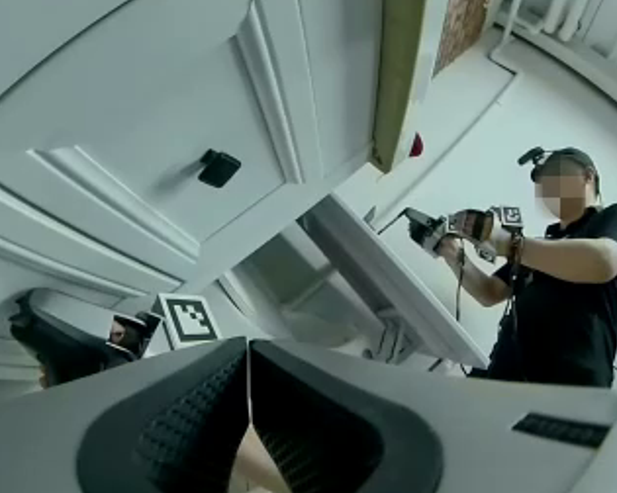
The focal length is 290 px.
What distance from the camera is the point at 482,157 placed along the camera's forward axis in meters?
1.351

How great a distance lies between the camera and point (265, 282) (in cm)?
120.2

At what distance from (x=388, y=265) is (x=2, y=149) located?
676mm

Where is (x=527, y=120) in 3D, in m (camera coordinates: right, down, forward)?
(1.235, -0.631, 1.387)

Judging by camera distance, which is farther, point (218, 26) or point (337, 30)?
point (337, 30)

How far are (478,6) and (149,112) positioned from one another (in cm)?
203.6

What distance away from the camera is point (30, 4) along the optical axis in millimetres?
65

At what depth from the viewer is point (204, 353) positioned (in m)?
0.094

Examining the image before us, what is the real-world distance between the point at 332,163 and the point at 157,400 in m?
0.341

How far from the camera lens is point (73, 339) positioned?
0.207 meters

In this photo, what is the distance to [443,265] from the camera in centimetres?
123.0

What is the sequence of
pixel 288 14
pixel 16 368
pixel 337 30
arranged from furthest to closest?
pixel 16 368, pixel 337 30, pixel 288 14

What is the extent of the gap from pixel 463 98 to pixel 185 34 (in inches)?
69.70

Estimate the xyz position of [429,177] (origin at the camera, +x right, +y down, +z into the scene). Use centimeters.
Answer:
(58.0, -31.1, 135.2)

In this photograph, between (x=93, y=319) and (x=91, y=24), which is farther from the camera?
(x=93, y=319)

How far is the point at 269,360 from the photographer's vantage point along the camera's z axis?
0.094 meters

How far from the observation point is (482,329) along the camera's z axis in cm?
114.3

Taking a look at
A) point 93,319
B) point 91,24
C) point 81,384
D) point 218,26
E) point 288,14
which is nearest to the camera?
point 81,384

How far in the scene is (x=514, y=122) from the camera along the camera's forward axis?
4.564 feet

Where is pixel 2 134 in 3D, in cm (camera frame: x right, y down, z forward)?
(-15.7, -5.2, 9.7)

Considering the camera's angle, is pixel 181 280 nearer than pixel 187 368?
No

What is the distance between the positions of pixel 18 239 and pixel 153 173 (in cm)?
11.0

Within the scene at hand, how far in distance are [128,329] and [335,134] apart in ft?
0.973
